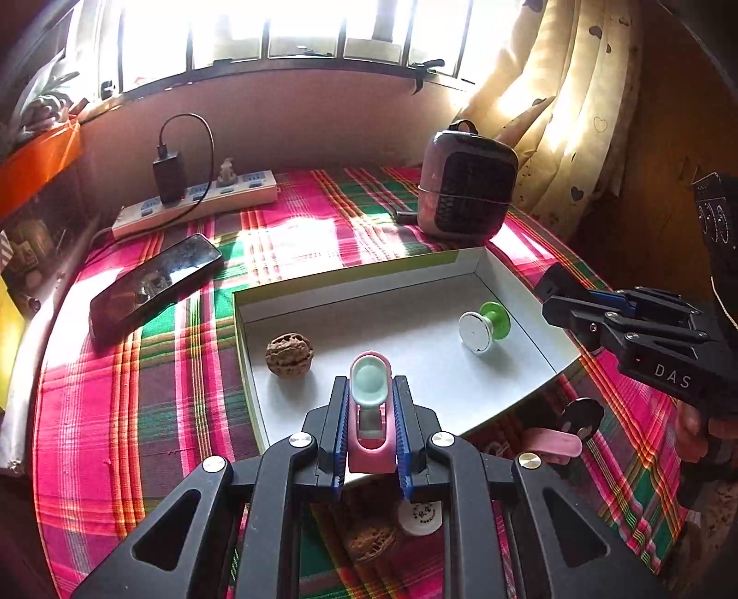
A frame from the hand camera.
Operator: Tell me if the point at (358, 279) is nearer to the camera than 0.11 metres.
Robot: no
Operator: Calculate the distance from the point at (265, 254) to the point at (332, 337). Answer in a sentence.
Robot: The straight-line distance between the point at (265, 254) and the point at (332, 337) is 0.128 metres.
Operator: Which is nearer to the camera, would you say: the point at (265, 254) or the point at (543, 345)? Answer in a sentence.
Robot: Of the point at (265, 254) and the point at (543, 345), the lower depth value goes to the point at (543, 345).
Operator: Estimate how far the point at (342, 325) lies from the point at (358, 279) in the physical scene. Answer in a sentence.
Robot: Measured point to point, the point at (358, 279) and the point at (342, 325) are 0.040 metres apart.
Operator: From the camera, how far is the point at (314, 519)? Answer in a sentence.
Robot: The point at (314, 519) has a depth from the camera of 0.128 metres.
